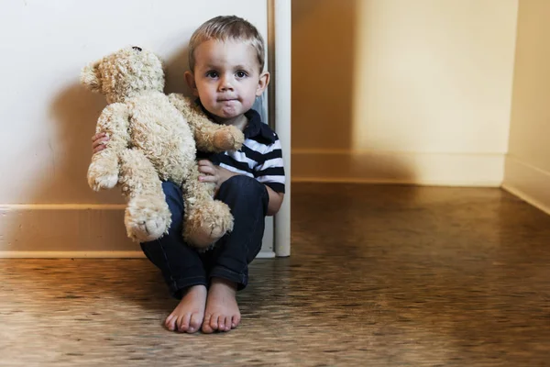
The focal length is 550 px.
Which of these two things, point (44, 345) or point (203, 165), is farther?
point (203, 165)

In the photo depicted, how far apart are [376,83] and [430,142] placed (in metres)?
0.33

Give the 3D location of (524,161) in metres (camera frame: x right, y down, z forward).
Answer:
(0.92, -0.08, 2.02)

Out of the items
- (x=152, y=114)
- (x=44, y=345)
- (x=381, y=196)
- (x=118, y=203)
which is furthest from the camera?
(x=381, y=196)

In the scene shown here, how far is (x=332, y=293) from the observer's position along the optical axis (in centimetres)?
111

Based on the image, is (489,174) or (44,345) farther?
(489,174)

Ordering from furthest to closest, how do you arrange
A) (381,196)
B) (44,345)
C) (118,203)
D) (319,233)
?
(381,196)
(319,233)
(118,203)
(44,345)

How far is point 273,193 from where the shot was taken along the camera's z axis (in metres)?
1.14

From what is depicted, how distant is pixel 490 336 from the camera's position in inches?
36.5

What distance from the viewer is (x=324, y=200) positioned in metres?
1.95

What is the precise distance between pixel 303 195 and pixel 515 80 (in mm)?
943

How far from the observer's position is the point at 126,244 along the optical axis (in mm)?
1312

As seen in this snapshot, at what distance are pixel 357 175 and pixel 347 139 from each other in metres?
0.15

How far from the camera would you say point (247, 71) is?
3.62ft

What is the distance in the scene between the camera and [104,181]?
96 cm

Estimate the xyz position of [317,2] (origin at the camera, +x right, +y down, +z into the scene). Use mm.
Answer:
(167, -711, 2154)

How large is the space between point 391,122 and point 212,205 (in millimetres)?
1370

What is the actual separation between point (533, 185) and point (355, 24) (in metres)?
0.90

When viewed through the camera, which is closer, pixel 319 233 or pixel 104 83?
pixel 104 83

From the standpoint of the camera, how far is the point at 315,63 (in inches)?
87.0

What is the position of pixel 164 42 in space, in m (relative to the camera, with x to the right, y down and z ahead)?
(-0.25, -0.31, 1.22)

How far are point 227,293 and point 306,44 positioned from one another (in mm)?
1415

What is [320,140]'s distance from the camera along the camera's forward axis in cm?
226
